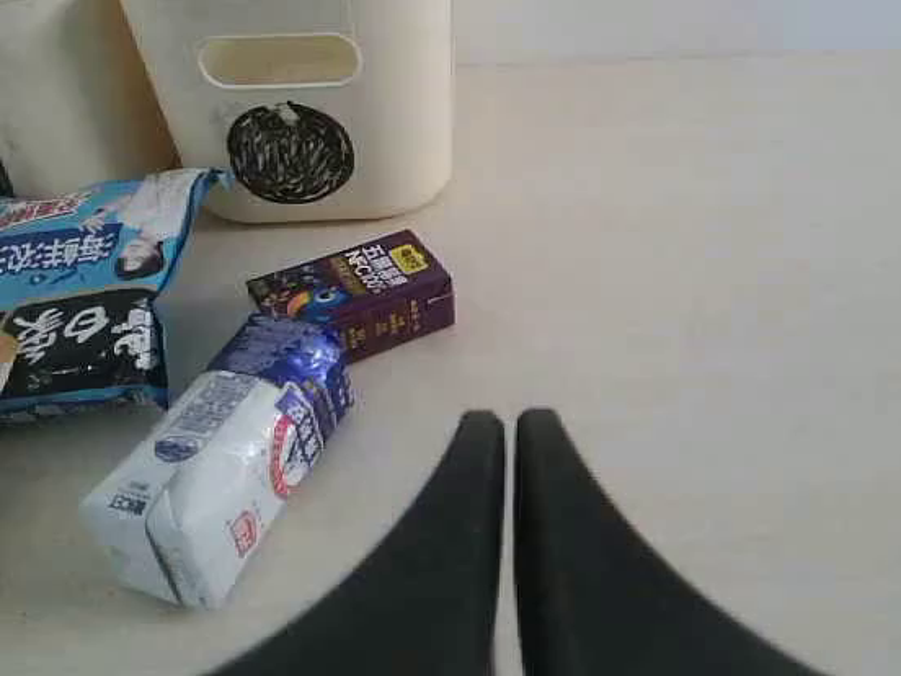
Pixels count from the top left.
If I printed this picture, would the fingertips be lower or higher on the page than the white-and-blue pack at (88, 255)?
Lower
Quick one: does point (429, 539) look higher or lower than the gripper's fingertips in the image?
Lower
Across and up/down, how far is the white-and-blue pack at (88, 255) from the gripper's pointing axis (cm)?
19.5 centimeters left, then 6.1 centimeters down
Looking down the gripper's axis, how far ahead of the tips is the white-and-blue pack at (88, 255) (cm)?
About 25.0 centimeters
